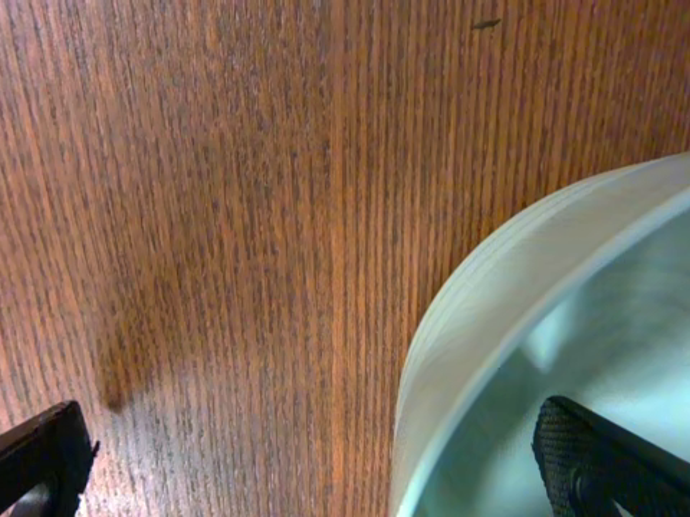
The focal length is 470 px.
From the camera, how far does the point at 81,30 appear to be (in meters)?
0.081

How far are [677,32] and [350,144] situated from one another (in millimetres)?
65

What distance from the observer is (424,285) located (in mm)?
100

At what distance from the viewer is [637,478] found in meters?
0.070

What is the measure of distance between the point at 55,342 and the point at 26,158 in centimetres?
3.9

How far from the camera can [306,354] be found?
102mm

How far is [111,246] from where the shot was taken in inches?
3.63

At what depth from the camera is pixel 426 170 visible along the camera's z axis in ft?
0.307

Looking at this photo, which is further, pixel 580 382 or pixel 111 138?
pixel 580 382

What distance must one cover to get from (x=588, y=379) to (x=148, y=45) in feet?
0.380

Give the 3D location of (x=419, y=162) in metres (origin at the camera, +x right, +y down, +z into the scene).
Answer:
(0.014, -0.019, 0.093)

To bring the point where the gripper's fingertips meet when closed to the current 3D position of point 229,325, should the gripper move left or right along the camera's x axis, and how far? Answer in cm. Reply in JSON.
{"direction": "left", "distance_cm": 1.8}

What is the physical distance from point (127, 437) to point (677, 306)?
0.414ft

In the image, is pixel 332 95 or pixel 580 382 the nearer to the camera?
pixel 332 95

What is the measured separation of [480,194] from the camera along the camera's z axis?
0.096m

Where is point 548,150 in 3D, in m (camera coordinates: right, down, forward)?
(0.040, -0.022, 0.095)

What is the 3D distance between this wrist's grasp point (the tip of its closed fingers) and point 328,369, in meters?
0.013

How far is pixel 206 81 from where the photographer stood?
8.6cm

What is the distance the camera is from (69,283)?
9.3 centimetres

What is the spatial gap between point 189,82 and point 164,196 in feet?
0.073

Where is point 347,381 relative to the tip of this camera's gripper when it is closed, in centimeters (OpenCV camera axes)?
(0.7, -0.6, 1.0)

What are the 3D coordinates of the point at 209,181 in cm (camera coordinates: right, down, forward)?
(-2.7, -1.5, 9.0)

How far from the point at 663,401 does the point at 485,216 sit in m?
0.063

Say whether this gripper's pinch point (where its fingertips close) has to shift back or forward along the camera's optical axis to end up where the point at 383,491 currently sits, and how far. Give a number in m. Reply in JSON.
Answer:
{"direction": "forward", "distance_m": 0.018}
